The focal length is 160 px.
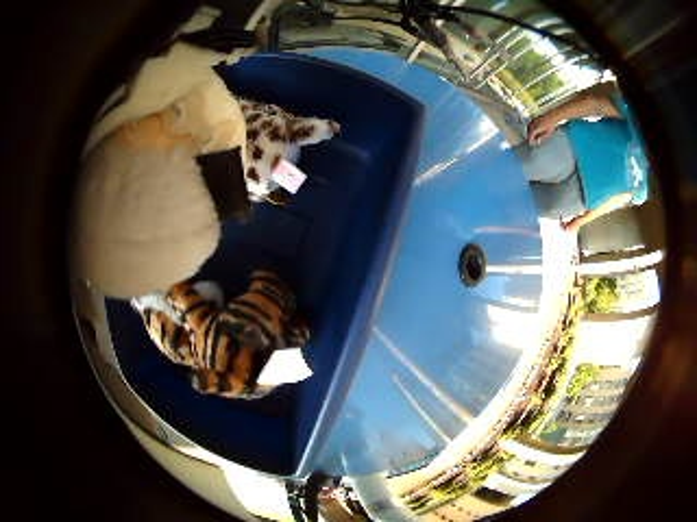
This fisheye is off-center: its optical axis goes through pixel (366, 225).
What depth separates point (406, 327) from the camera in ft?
0.649

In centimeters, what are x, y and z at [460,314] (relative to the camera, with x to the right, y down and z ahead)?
(15.9, 12.0, 23.0)

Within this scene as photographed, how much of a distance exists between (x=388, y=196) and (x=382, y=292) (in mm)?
57

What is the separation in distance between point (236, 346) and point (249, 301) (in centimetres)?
3.2

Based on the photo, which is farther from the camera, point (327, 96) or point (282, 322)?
point (327, 96)

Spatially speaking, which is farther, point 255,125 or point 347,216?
point 347,216

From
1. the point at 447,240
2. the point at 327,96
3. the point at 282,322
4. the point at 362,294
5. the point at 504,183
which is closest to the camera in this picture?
the point at 362,294

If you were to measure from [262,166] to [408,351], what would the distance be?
0.262m

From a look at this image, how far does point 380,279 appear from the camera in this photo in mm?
85

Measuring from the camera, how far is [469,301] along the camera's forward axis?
23.9 centimetres

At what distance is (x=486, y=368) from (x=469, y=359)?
107 millimetres

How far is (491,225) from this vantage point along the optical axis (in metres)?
0.279

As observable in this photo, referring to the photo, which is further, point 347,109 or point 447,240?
point 447,240

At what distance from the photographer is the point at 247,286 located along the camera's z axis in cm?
14.3

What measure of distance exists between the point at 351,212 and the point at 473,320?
10.99 inches

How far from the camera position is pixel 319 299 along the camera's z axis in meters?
0.161

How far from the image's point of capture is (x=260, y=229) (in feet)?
0.506

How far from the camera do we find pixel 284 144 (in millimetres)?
100

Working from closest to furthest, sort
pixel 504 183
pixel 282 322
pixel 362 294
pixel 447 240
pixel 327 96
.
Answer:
pixel 362 294 < pixel 282 322 < pixel 327 96 < pixel 447 240 < pixel 504 183

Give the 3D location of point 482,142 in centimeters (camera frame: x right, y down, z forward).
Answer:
(30.1, -24.9, 31.4)

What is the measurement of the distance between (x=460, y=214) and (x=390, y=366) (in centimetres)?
25.7

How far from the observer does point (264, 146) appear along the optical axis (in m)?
0.092

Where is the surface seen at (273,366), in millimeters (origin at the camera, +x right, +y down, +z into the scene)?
(-52, 72, 72)
